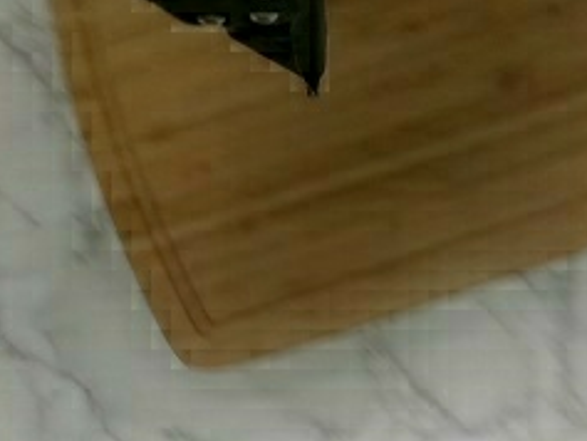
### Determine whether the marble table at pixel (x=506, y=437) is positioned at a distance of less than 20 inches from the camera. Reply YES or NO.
YES

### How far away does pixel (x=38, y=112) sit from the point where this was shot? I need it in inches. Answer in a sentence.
It's roughly 17.6 inches from the lens.

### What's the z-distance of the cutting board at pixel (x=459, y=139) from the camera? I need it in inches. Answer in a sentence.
I'd estimate 15.6 inches.

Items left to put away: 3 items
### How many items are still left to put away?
There are 3 items left to put away.

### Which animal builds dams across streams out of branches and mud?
The beaver

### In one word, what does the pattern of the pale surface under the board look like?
Marble

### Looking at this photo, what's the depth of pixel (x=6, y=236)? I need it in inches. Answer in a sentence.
The depth is 17.2 inches.

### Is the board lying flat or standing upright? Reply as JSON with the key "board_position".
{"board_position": "flat"}

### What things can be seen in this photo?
A wooden board on a white marble-patterned surface, with part of a black gripper at the top edge.

